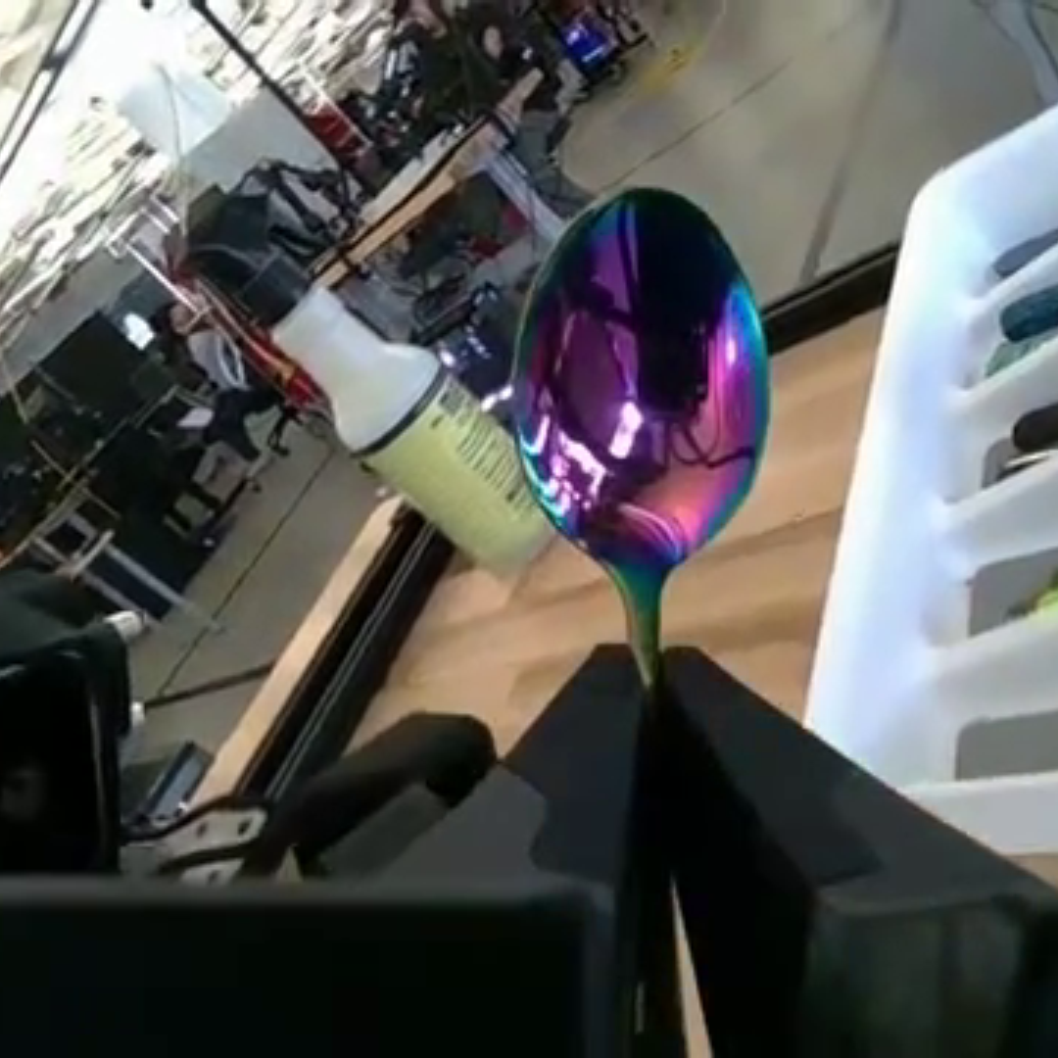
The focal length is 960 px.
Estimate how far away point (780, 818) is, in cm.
6.7
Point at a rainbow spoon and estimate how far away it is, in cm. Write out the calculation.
Position in the image: (639, 383)
Endpoints: (515, 434), (765, 434)
Size in the image = 765 - 515 = 250 px
Actual size ≈ 2.9 cm
Depth = focal length · actual size / size in the image = 960 · 2.9 / 250 = 11.1 cm
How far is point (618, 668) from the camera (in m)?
0.098
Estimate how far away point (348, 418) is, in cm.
51.4
